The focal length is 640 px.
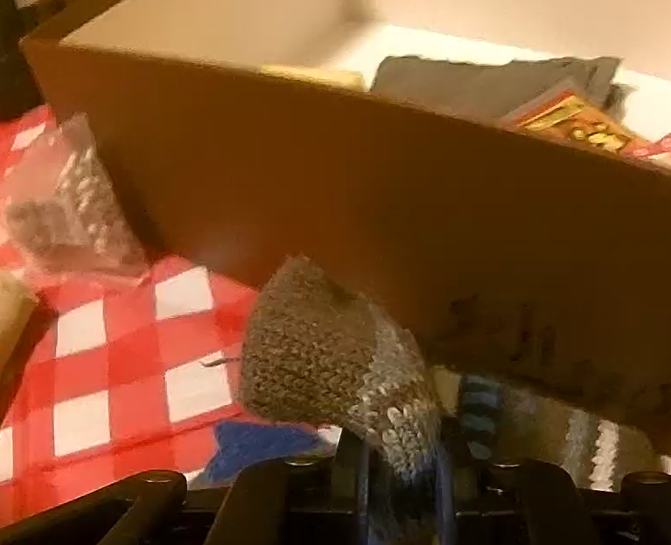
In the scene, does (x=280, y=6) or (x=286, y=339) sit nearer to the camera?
(x=286, y=339)

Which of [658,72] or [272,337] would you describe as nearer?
[272,337]

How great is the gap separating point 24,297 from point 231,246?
0.113m

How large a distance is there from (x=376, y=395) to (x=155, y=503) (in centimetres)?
4.8

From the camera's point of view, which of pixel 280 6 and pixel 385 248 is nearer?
pixel 385 248

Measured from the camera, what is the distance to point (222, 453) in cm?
20.3

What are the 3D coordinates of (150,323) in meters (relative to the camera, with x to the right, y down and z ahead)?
(-0.084, 0.023, 0.290)

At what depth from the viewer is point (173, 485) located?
0.086 meters

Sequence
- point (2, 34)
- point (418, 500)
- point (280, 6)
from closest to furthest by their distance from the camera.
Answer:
point (418, 500) < point (280, 6) < point (2, 34)

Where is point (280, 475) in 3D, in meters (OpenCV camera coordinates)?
(-0.008, 0.029, 0.089)

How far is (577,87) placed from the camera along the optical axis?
0.327 m

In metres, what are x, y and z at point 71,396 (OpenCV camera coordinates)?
(-0.118, 0.054, 0.270)

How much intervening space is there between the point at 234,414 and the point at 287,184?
0.093 metres

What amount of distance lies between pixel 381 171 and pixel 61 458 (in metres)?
0.178

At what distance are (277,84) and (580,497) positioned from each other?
142mm

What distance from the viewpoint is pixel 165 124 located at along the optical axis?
0.234 m

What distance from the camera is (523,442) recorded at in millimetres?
185

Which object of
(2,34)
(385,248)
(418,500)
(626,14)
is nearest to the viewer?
(418,500)

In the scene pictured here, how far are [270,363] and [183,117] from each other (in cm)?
12.7

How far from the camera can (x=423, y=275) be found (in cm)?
20.7

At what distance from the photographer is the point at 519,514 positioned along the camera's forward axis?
78 mm

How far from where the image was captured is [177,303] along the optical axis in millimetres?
295

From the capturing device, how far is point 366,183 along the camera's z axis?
0.622ft
